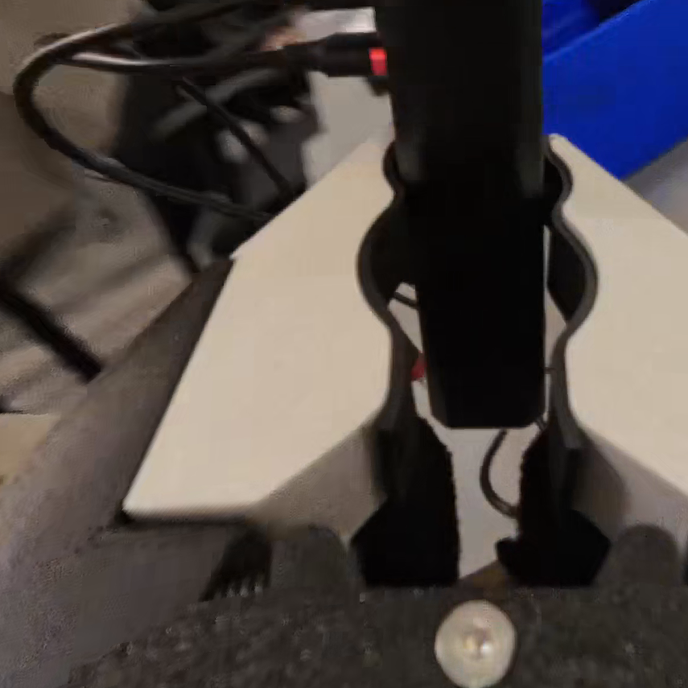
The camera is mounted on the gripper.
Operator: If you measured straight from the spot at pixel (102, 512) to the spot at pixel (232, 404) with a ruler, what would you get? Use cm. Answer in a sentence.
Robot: In the real scene, the spot at pixel (102, 512) and the spot at pixel (232, 404) are separated by 1.5 centimetres, point to point.
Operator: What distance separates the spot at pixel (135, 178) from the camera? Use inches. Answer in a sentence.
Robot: From where the picture was taken, the spot at pixel (135, 178) is about 10.3 inches away.
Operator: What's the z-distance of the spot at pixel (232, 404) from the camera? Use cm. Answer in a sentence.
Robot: The spot at pixel (232, 404) is at a depth of 8.1 centimetres.
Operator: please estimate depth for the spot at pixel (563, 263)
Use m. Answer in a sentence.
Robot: The spot at pixel (563, 263) is at a depth of 0.097 metres.
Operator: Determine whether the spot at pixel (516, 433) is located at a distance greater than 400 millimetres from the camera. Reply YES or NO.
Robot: NO
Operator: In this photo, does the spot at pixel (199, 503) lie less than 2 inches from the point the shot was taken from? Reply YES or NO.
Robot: NO
